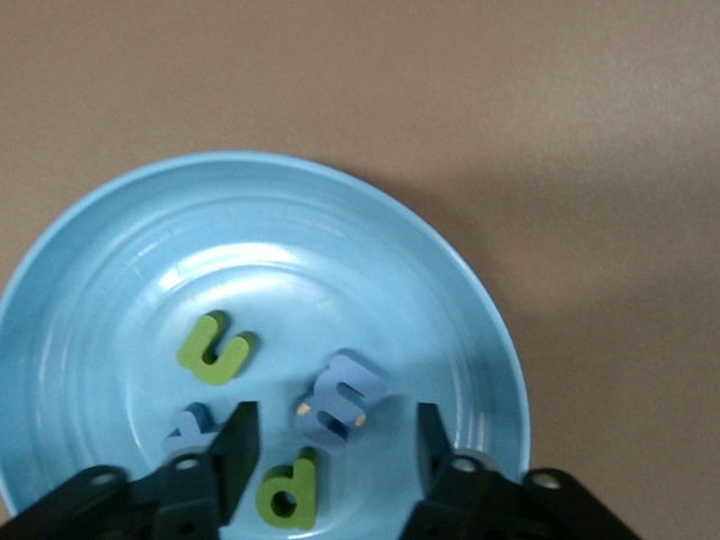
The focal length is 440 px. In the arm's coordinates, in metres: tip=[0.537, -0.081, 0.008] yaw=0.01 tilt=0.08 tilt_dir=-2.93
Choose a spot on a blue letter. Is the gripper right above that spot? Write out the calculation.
Blue letter: at (189, 425)
Spot straight below the gripper: (337, 436)
Error right in the image ≈ -0.059 m
Error up in the image ≈ 0.004 m
Image right, in the arm's axes = (cos(yaw), sin(yaw)) = (cos(0.01), sin(0.01)) = (1.000, 0.010)
Image up, in the arm's axes = (-sin(yaw), cos(yaw)) = (-0.010, 1.000)
Move = error right × image right + error up × image up = -0.059 × (1.000, 0.010) + 0.004 × (-0.010, 1.000) = (-0.059, 0.003) m
New position = tip + move = (0.537, -0.081) + (-0.059, 0.003) = (0.478, -0.078) m
Distance to move = √((-0.059)² + 0.003²) = 0.059 m
Lined up (within 0.02 m)? 0.059 ≥ 0.02, so no
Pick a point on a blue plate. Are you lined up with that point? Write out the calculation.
Blue plate: at (260, 225)
Spot straight below the gripper: (337, 436)
Error right in the image ≈ -0.027 m
Error up in the image ≈ 0.081 m
Image right, in the arm's axes = (cos(yaw), sin(yaw)) = (cos(0.01), sin(0.01)) = (1.000, 0.010)
Image up, in the arm's axes = (-sin(yaw), cos(yaw)) = (-0.010, 1.000)
Move = error right × image right + error up × image up = -0.027 × (1.000, 0.010) + 0.081 × (-0.010, 1.000) = (-0.028, 0.081) m
New position = tip + move = (0.537, -0.081) + (-0.028, 0.081) = (0.509, 0.000) m
Distance to move = √((-0.028)² + 0.081²) = 0.086 m
Lined up (within 0.02 m)? 0.086 ≥ 0.02, so no
